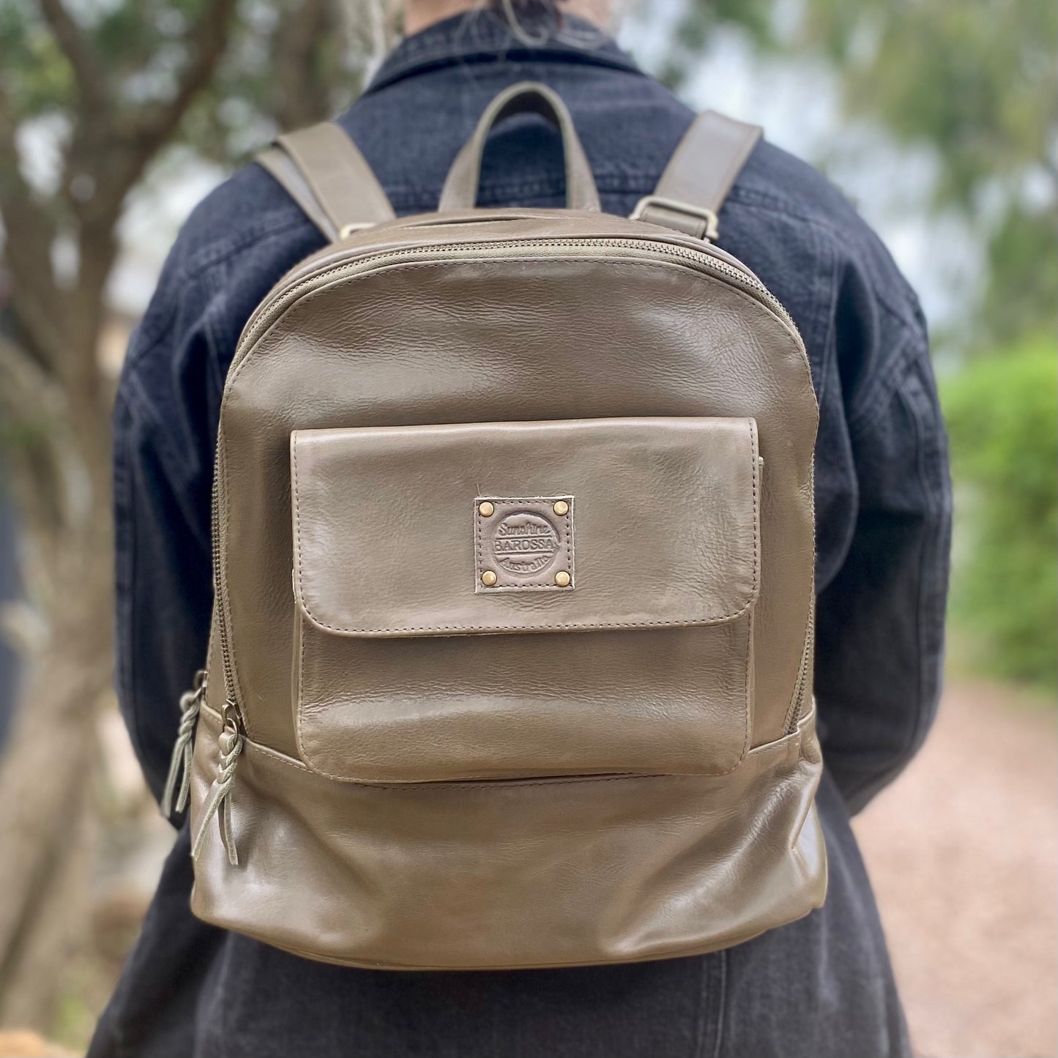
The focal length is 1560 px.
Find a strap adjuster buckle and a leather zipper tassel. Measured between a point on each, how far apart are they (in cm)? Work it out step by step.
Strap adjuster buckle: pixel (678, 209), depth ≈ 75.2 cm
Leather zipper tassel: pixel (223, 787), depth ≈ 72.0 cm
Offset in the image plane ≈ 34.6 cm
Depth offset = 75.2 - 72.0 = 3.2 cm
Straight-line distance = √(offset in the image plane² + depth offset²) = √(34.6² + 3.2²) = 34.7 cm
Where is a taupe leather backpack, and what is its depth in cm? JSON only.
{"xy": [508, 579], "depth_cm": 67.2}
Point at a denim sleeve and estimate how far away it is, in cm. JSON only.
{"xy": [887, 561], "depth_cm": 83.0}
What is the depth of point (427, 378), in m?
0.683
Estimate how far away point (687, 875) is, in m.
0.723
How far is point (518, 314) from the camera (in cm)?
68.0
